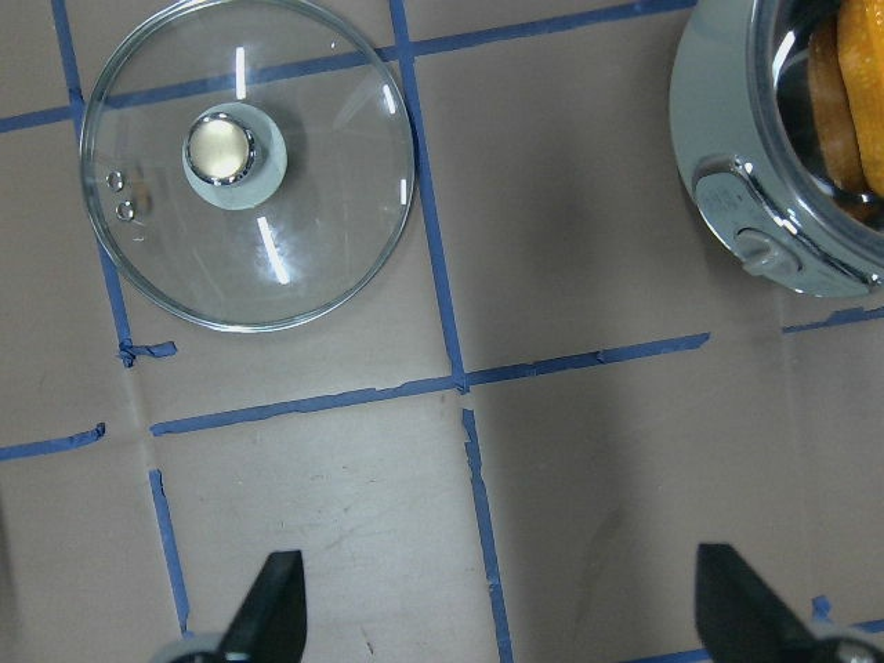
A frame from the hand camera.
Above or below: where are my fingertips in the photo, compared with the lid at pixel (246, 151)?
below
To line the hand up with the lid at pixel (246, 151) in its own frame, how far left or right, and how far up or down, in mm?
left 140 / up 147
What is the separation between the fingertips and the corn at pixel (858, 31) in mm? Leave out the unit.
390
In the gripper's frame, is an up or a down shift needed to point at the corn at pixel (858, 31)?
up
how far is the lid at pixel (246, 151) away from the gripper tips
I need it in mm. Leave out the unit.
334
